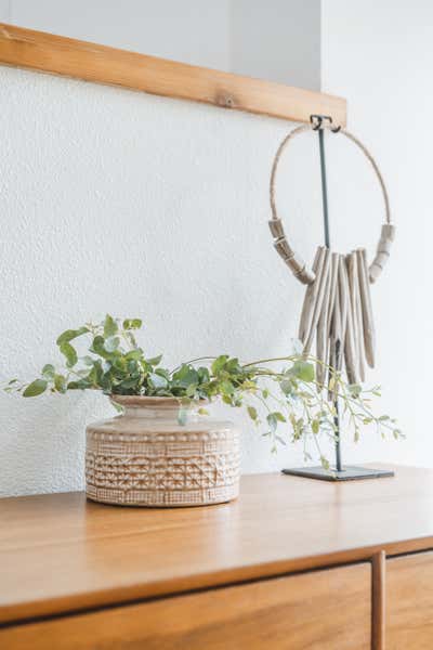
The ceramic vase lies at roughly 1.50 m from the camera.
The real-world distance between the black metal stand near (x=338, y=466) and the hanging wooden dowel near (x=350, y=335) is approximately 0.18 m.
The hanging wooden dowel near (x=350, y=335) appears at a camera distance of 1.78 m.
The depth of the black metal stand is 1.76 m.
